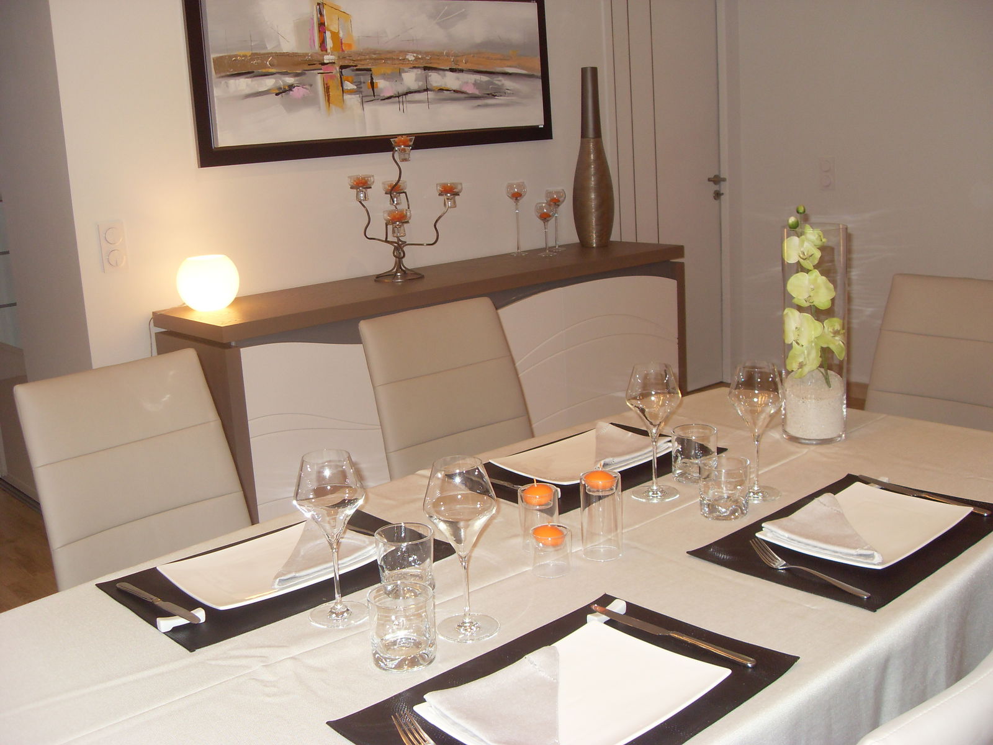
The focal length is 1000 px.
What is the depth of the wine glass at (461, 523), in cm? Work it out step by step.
Opposite edges: (459, 455), (463, 642)
Real span ≈ 22.9 cm
Span in the image = √((463 − 459)² + (642 − 455)²) = 187 px
Depth = focal length × real span / span in the image = 1000 × 22.9 / 187 = 122.5 cm
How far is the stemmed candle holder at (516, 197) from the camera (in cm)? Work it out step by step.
Opposite edges: (517, 181), (517, 254)
Real span ≈ 30.0 cm
Span in the image = 254 − 181 = 73 px
Depth = focal length × real span / span in the image = 1000 × 30.0 / 73 = 411.0 cm
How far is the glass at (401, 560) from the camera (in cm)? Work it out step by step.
Opposite edges: (403, 523), (403, 581)
Real span ≈ 8.0 cm
Span in the image = 581 − 523 = 58 px
Depth = focal length × real span / span in the image = 1000 × 8.0 / 58 = 137.9 cm
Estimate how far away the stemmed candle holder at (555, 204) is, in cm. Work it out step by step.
Opposite edges: (552, 188), (558, 251)
Real span ≈ 26.9 cm
Span in the image = √((558 − 552)² + (251 − 188)²) = 63 px
Depth = focal length × real span / span in the image = 1000 × 26.9 / 63 = 427.0 cm
